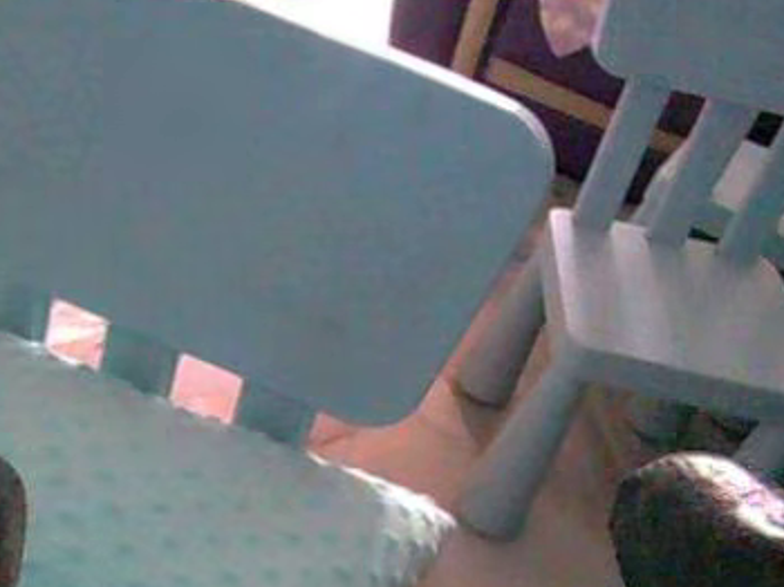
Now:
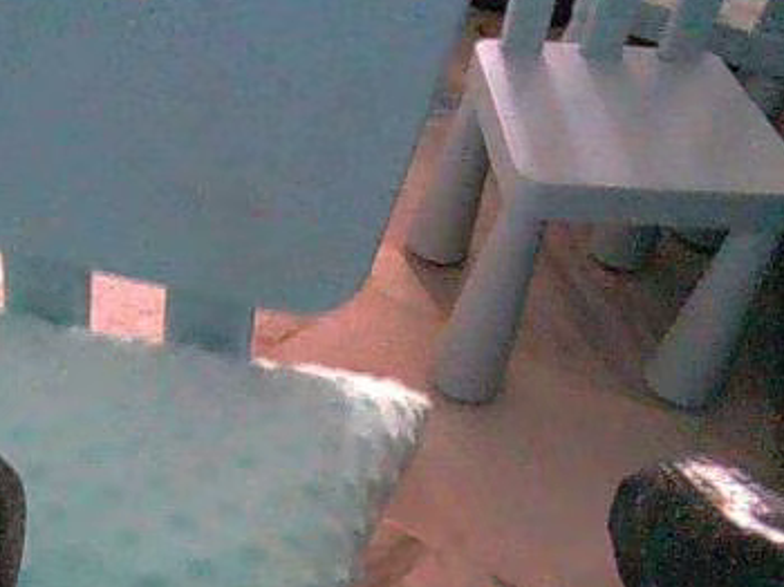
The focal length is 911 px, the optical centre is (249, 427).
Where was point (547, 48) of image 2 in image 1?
[615, 226]
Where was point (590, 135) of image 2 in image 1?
[641, 311]
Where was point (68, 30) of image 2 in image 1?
[209, 153]
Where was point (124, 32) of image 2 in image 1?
[256, 164]
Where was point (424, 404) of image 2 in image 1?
[449, 522]
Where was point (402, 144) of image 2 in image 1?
[470, 298]
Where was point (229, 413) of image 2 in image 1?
[281, 496]
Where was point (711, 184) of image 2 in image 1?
[747, 377]
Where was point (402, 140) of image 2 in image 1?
[471, 294]
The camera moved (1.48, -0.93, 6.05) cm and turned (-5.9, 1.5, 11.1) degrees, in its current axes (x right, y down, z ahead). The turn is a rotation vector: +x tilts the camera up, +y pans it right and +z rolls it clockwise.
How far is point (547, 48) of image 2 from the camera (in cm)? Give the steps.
Same point in image 1: (615, 226)
Lens distortion: small
Corrected for the turn = (615, 226) rotated by (5.9, -1.5, -11.1) degrees = (544, 61)
Disparity in y = 61 − 48 = 13 px
Pixels from centre = 61 − 427 = -366 px
Depth = (focal length × move down − pixels from centre × move ahead) / disparity = (911 × (-0.93) − (-366) × 6.05) / 13 = (-847.23 − (-2214.3)) / 13 = 1367.07 / 13 = 105.2 cm
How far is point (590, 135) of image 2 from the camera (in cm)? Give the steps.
Same point in image 1: (641, 311)
Lens distortion: small
Corrected for the turn = (641, 311) rotated by (5.9, -1.5, -11.1) degrees = (583, 144)
Disparity in y = 144 − 135 = 9 px, too small to triangulate
Estimated depth ≈ 93.9 cm
